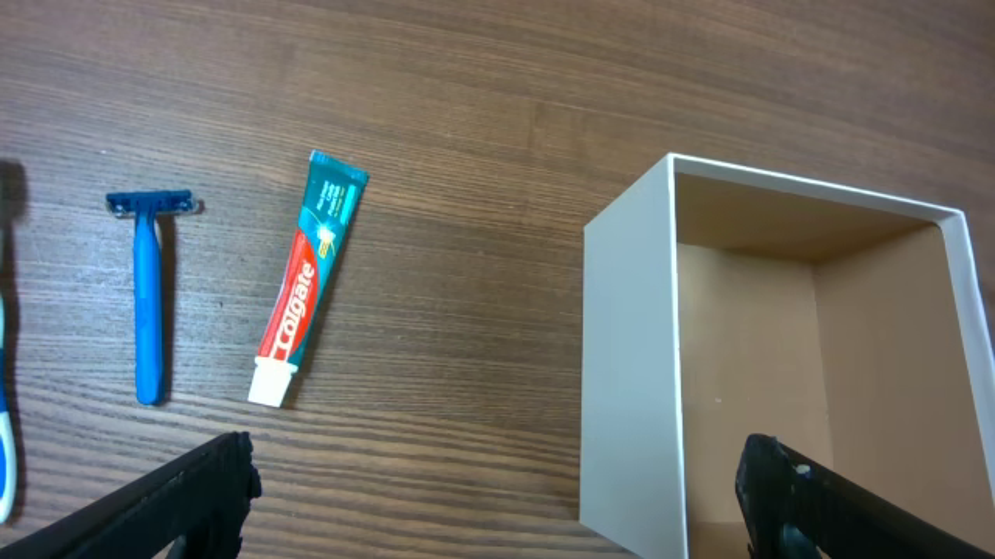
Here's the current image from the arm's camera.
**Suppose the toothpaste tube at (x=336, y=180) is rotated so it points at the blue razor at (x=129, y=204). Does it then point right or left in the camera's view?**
left

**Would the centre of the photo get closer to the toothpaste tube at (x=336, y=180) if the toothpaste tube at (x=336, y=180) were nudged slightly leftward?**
no

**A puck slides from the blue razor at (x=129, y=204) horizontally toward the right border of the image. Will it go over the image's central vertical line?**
yes

